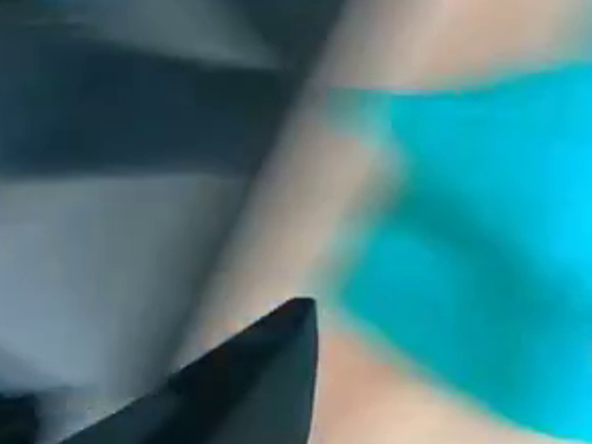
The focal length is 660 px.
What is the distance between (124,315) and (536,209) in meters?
0.138

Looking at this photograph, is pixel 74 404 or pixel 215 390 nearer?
pixel 215 390

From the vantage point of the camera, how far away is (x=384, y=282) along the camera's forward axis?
0.200m

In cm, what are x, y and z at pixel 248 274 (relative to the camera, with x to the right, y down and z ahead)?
(-1.4, 1.7, 21.4)

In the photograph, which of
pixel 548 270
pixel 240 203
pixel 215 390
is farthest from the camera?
pixel 240 203

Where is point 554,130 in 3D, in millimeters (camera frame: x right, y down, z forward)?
(78, -28, 189)

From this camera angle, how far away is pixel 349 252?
20.4 cm

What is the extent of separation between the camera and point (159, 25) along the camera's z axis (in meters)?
0.235

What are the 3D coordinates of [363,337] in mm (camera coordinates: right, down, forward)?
(21, 35, 200)

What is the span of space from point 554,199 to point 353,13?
88 mm

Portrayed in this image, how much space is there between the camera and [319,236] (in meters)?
0.208

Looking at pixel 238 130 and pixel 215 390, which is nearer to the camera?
pixel 215 390

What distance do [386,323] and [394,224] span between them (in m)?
0.030

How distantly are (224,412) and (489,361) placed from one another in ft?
0.448

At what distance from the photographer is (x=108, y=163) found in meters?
0.237

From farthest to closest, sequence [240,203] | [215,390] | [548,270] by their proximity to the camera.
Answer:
[240,203] > [548,270] > [215,390]

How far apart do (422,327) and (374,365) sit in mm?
19

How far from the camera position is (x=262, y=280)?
0.212 m

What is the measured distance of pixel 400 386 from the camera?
0.196 meters

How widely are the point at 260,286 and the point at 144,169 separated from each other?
0.191 feet

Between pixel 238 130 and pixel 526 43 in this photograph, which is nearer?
pixel 526 43

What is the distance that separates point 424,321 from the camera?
19.6 cm

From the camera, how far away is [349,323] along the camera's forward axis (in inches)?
7.95
